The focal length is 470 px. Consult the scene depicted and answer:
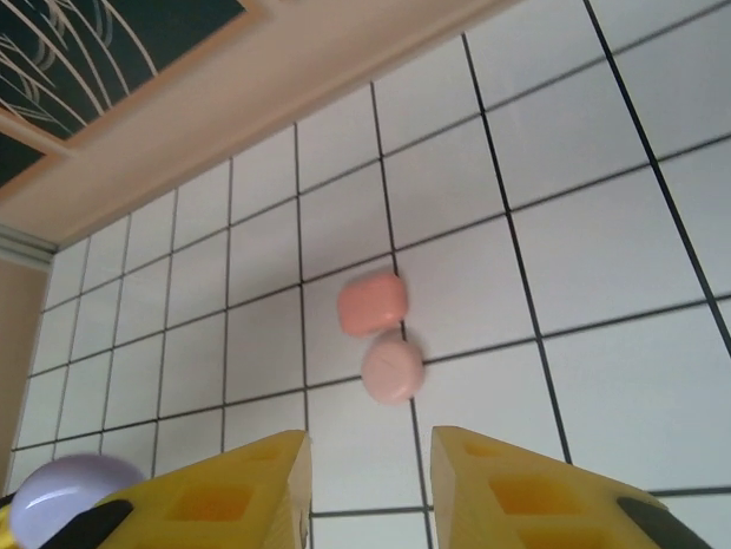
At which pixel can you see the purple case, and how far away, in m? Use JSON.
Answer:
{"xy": [66, 495], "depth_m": 0.168}

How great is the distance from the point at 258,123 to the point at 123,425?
385mm

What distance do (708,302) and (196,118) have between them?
537 millimetres

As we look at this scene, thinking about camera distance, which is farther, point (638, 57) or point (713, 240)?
point (638, 57)

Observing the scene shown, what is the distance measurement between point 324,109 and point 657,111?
316mm

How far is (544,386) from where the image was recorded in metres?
0.30

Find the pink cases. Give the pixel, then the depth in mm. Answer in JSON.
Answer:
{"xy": [373, 302], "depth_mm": 372}

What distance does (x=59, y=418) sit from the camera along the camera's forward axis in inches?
23.28

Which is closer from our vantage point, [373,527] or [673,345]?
[673,345]

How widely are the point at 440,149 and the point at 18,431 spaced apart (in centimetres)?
68.0

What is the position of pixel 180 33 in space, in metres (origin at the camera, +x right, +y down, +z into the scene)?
(-0.182, -0.237, 0.456)

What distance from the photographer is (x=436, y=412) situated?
0.34 metres

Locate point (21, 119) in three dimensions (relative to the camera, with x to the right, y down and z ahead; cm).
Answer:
(-40.3, -18.1, 53.8)

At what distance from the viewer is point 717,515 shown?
0.24m

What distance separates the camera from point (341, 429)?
374 mm

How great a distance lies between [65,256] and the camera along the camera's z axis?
28.52 inches

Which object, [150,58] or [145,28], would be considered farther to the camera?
[150,58]

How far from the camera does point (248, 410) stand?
0.43 meters

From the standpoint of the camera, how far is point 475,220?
0.37 m
